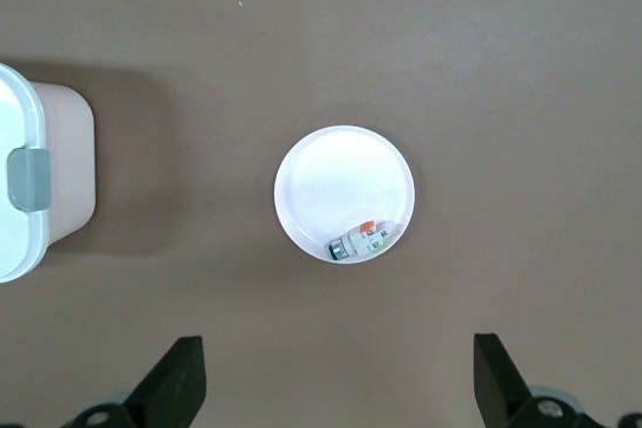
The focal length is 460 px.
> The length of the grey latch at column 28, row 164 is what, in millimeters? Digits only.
64
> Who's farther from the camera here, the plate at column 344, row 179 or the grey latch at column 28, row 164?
plate
